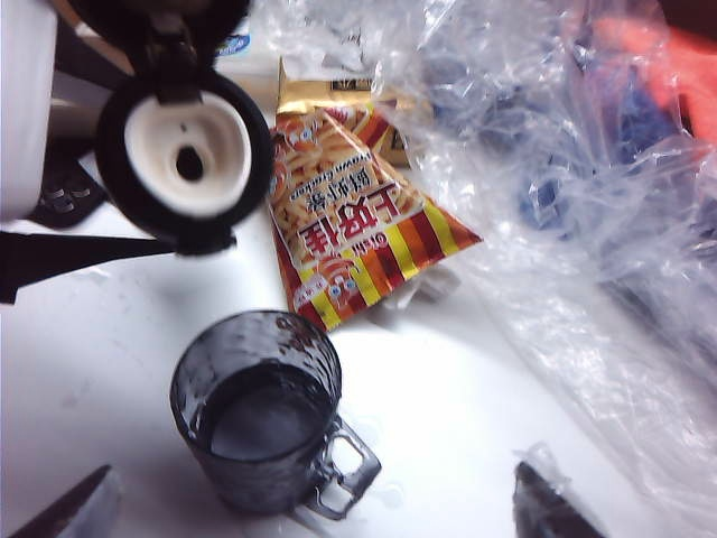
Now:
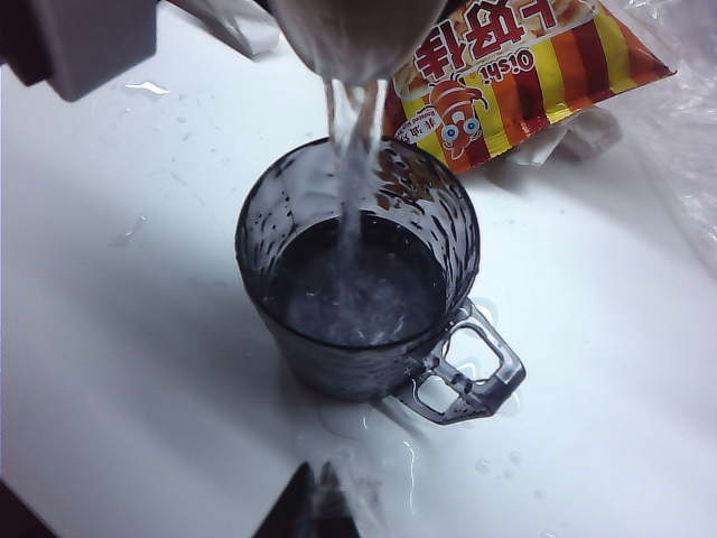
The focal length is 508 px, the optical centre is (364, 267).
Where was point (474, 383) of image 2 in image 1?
[345, 477]
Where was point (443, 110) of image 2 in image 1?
[327, 276]
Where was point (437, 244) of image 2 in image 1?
[323, 378]
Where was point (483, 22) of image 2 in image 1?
[349, 216]
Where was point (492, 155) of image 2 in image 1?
[368, 304]
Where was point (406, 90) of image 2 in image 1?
[299, 263]
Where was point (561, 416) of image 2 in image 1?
[437, 504]
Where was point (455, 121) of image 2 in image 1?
[337, 283]
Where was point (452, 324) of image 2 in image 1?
[328, 435]
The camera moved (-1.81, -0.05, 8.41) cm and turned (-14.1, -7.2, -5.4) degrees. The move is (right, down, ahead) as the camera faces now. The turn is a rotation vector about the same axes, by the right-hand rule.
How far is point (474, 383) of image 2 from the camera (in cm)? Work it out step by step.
Same point in image 1: (345, 477)
Lens distortion: small
With the camera's turn undone = (345, 477) rotated by (14.1, 7.2, 5.4) degrees = (396, 342)
Shift in x = 396 - 474 = -78 px
Pixels from centre = 396 - 364 = 32 px
Depth = (focal length · move right - pixels from centre · move ahead) / shift = (508 · (-1.81) - 32 · 8.41) / (-78) = (-919.48 - 269.12) / (-78) = -1188.6 / (-78) = 15.2 cm
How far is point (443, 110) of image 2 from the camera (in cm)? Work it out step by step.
Same point in image 1: (327, 276)
Lens distortion: small
With the camera's turn undone = (327, 276) rotated by (14.1, 7.2, 5.4) degrees = (396, 148)
Shift in x = 396 - 443 = -47 px
Pixels from centre = 396 - 364 = 32 px
Depth = (focal length · move right - pixels from centre · move ahead) / shift = (508 · (-1.81) - 32 · 8.41) / (-47) = (-919.48 - 269.12) / (-47) = -1188.6 / (-47) = 25.3 cm
